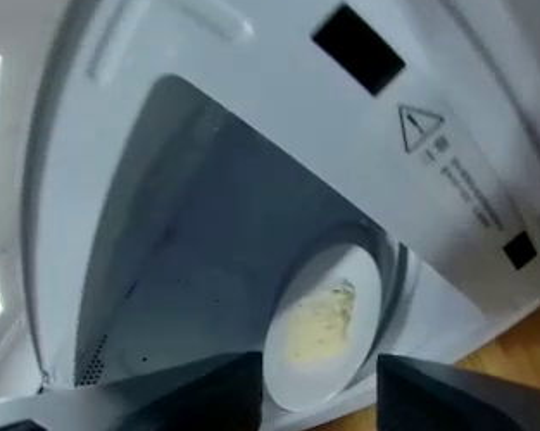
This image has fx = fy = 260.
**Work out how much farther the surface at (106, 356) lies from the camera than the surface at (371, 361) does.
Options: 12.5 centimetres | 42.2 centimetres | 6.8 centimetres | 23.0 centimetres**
6.8 centimetres

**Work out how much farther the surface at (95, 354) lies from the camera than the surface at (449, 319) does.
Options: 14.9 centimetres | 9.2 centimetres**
9.2 centimetres

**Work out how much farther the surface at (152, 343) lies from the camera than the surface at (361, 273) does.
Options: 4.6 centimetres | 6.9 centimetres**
6.9 centimetres

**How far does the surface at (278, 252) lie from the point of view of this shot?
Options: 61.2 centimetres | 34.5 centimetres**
34.5 centimetres

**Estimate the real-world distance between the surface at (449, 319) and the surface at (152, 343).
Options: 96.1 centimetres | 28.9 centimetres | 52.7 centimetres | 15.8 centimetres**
28.9 centimetres

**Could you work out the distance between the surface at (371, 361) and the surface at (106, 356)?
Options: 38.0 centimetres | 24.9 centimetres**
24.9 centimetres

